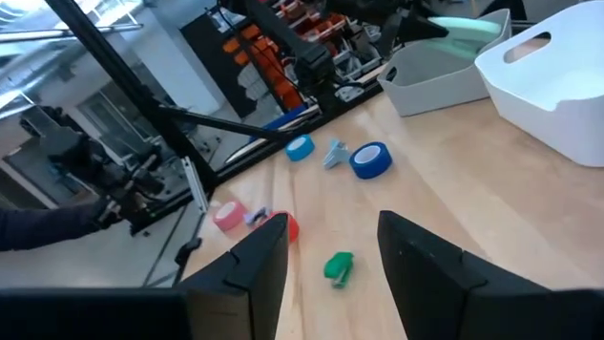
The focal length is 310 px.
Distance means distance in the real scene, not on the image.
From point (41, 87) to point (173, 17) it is 6.3 feet.
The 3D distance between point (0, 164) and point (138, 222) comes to 13.4 feet.
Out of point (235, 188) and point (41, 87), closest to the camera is point (235, 188).
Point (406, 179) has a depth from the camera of 1.4 feet.
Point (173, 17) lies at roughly 14.1 feet from the camera.
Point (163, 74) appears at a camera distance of 15.0 feet.
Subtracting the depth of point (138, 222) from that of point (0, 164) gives 8.9 feet.
